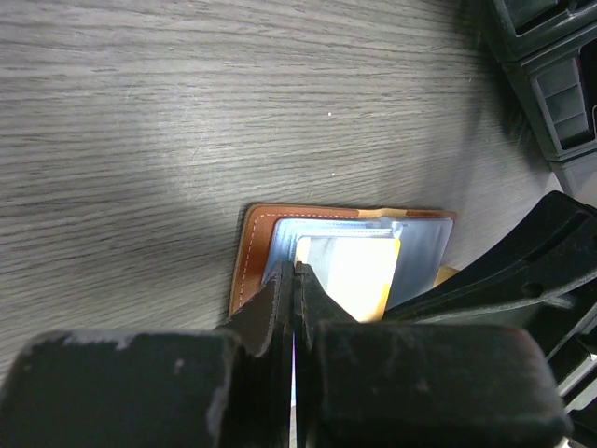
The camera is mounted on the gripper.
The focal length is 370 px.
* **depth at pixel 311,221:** 15 cm.
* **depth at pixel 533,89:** 18 cm.
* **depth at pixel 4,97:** 8 cm.
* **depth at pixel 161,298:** 13 cm.
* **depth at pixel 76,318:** 11 cm.
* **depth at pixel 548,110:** 20 cm.
